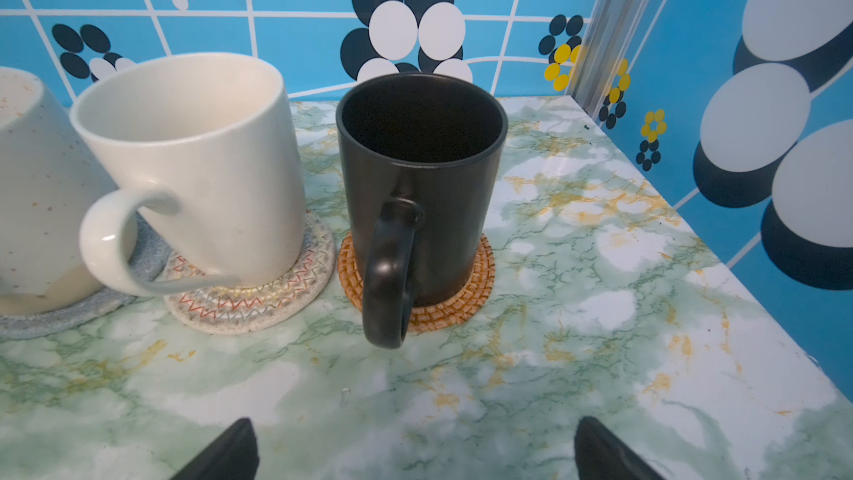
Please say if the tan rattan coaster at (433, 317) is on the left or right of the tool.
right

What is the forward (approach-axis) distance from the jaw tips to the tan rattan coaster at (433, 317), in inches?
3.9 in

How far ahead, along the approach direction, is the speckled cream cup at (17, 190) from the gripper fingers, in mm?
76 mm

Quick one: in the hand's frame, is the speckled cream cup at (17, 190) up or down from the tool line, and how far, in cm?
up: 4.4 cm

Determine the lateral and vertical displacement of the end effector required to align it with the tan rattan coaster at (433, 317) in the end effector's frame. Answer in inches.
right: 0.6 in and down: 1.4 in

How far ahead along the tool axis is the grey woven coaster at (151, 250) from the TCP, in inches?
5.2 in

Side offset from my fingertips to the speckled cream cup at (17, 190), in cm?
left: 17.2 cm

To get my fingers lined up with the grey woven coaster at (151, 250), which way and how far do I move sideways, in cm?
left: 17.3 cm

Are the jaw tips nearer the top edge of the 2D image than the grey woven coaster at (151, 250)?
no

